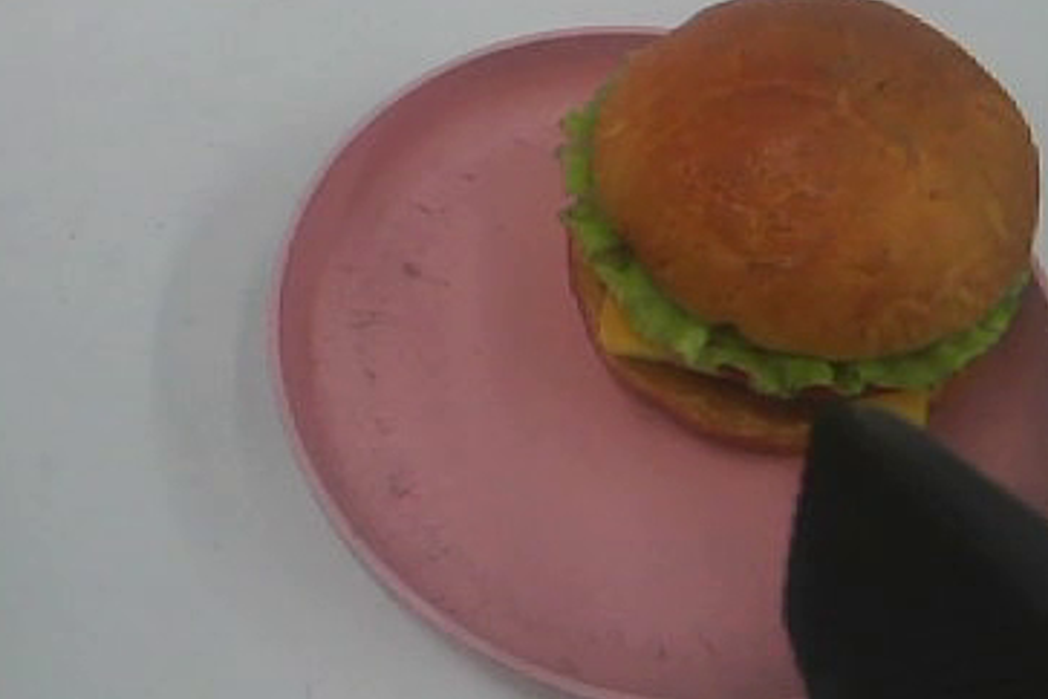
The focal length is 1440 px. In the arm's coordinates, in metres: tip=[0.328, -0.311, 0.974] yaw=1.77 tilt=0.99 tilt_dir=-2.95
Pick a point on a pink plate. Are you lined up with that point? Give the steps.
Pink plate: pixel (434, 426)
Spot straight below the gripper: below the image
Error right in the image ~ 0.025 m
Error up in the image ~ 0.119 m
Image right, in the arm's axes = (cos(yaw), sin(yaw)) = (cos(1.77), sin(1.77)) = (-0.198, 0.980)
Image up, in the arm's axes = (-sin(yaw), cos(yaw)) = (-0.980, -0.198)
Move = error right * image right + error up * image up = 0.025 * (-0.198, 0.980) + 0.119 * (-0.980, -0.198) = (-0.122, 0.001) m
Target = tip + move = (0.328, -0.311) + (-0.122, 0.001) = (0.206, -0.310) m
Distance to move = sqrt((-0.122)**2 + 0.001**2) = 0.122 m
Lined up (within 0.02 m)? 0.122 >= 0.02, so no
